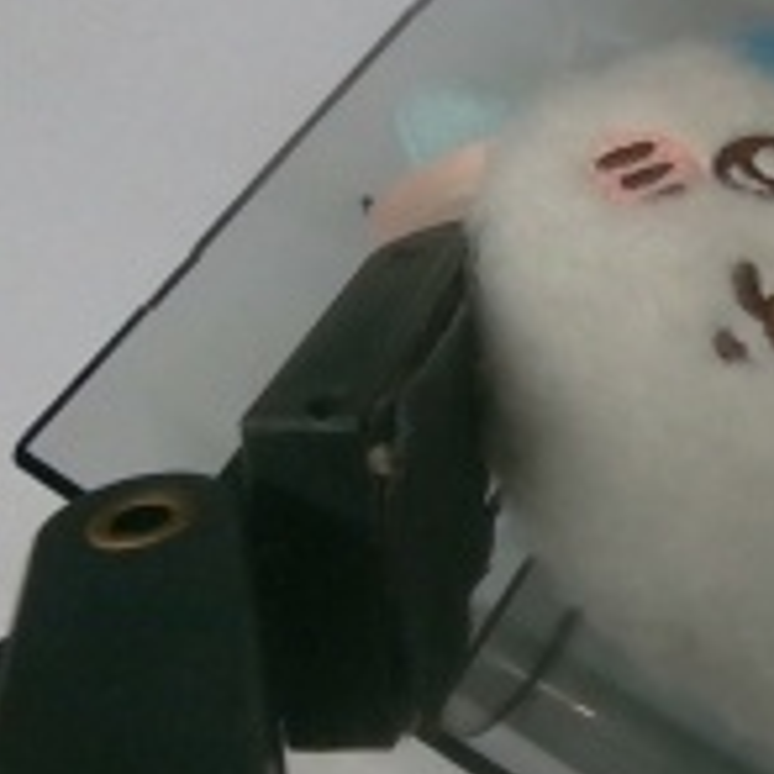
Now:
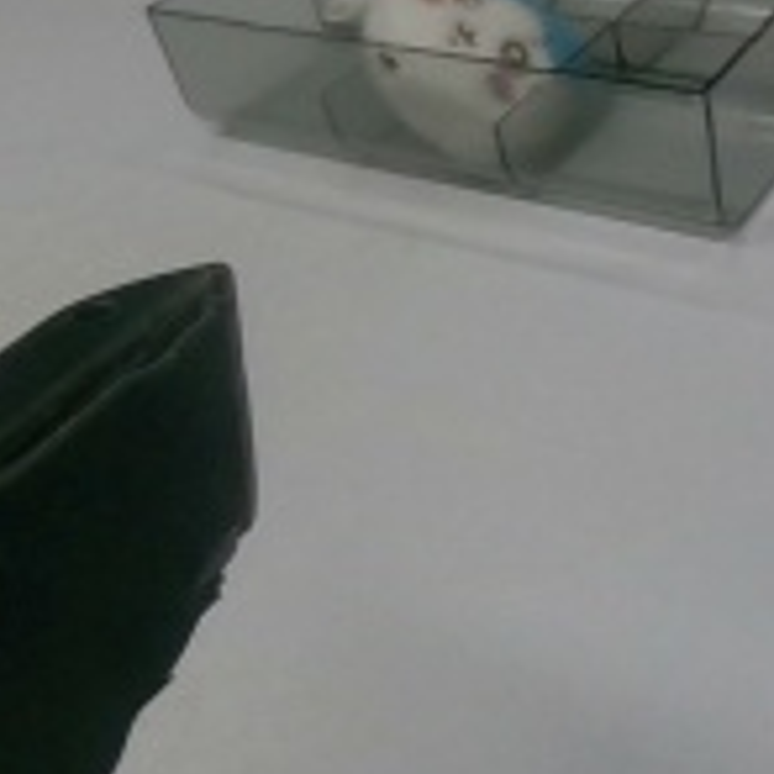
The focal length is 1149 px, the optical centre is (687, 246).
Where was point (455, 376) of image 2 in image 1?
out of view
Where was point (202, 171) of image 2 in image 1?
hidden
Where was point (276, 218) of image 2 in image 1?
out of view
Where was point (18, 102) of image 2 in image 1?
out of view
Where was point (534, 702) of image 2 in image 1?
out of view
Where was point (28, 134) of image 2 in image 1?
out of view
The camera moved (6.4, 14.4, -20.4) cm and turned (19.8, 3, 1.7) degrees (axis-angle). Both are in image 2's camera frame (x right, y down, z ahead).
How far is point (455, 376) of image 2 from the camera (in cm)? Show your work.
Match in image 1: out of view, so can't triangulate
Depth ≈ 25.5 cm
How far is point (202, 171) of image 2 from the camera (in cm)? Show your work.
Match in image 1: hidden, so can't triangulate
Depth ≈ 34.0 cm
